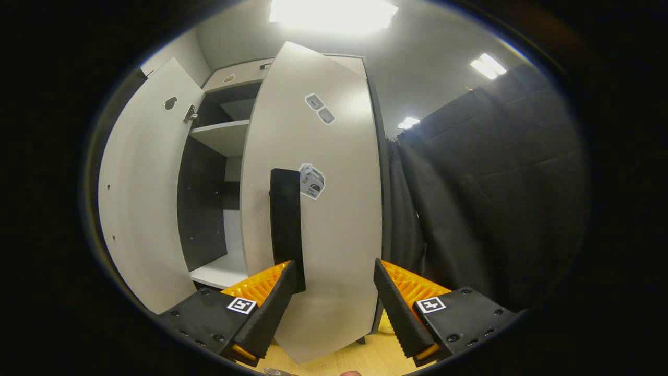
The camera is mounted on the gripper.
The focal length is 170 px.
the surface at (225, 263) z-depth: 428 millimeters.
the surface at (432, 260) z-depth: 891 millimeters.
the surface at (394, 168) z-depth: 1221 millimeters.
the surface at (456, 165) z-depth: 813 millimeters.
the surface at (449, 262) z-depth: 744 millimeters.
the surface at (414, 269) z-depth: 971 millimeters.
